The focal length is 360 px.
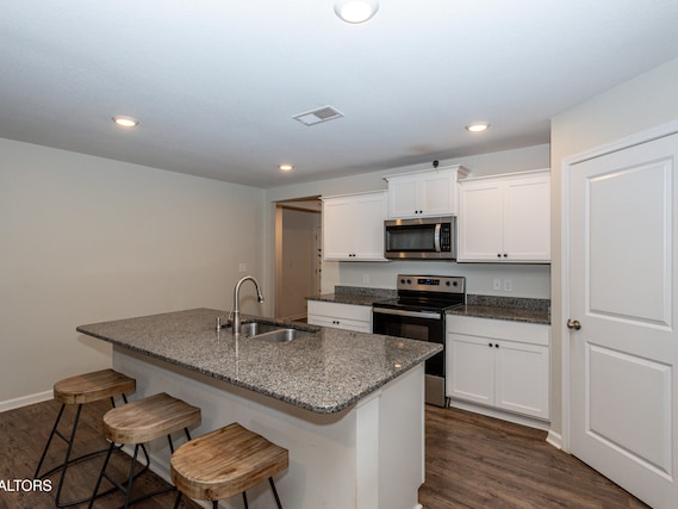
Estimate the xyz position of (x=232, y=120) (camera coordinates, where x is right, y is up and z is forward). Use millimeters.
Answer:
(-795, 995, 2648)

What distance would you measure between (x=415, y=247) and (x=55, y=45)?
10.1 ft

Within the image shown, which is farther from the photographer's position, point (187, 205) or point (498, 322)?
point (187, 205)

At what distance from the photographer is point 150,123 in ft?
8.78

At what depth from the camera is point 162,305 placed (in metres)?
4.19

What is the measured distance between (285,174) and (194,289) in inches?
73.3

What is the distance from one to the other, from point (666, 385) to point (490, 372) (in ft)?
4.14

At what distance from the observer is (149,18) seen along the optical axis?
1.47m

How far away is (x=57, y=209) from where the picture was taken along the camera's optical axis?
337cm

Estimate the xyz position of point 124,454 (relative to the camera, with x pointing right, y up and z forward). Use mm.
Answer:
(-1493, -1391, 2434)

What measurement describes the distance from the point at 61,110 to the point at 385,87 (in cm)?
220

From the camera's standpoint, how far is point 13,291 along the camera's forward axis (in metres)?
3.10

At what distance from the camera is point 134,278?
393 cm

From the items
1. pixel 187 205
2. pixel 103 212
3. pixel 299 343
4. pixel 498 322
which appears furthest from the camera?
pixel 187 205

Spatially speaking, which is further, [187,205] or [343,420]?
[187,205]

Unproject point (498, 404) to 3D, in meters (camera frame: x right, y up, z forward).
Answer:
(1.33, -1.25, 3.05)

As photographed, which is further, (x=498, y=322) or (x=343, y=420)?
(x=498, y=322)

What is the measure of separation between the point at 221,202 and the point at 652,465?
4753 millimetres

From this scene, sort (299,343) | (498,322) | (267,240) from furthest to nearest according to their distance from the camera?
(267,240)
(498,322)
(299,343)

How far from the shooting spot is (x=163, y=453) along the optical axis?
220 centimetres

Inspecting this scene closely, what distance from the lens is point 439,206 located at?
355cm

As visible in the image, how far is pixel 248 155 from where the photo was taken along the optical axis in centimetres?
359

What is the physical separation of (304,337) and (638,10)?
2.20 m
